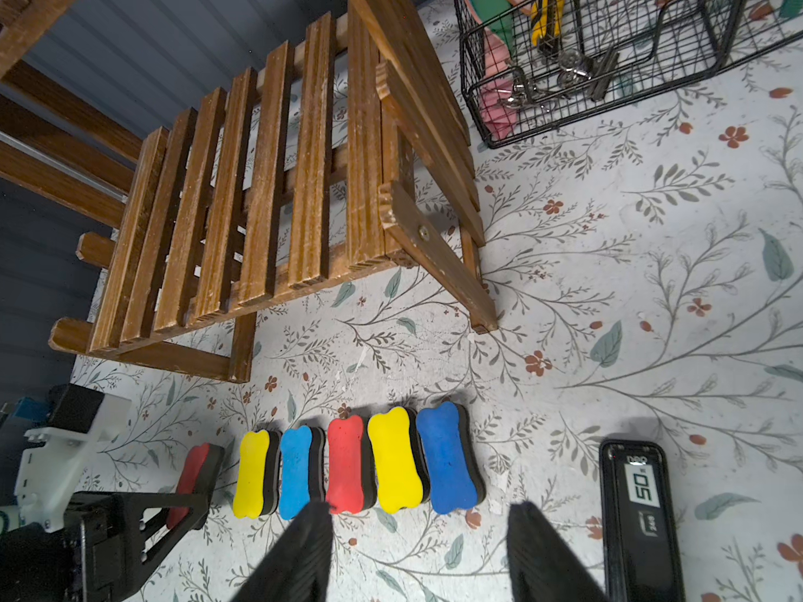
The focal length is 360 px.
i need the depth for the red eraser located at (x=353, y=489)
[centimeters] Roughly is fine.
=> 30
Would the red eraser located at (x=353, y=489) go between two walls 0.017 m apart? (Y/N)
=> N
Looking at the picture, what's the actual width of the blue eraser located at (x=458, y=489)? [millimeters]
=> 35
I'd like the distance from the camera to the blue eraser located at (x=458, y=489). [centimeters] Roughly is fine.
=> 26
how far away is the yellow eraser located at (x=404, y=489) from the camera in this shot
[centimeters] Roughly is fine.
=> 28
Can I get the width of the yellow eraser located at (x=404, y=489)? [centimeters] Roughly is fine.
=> 4
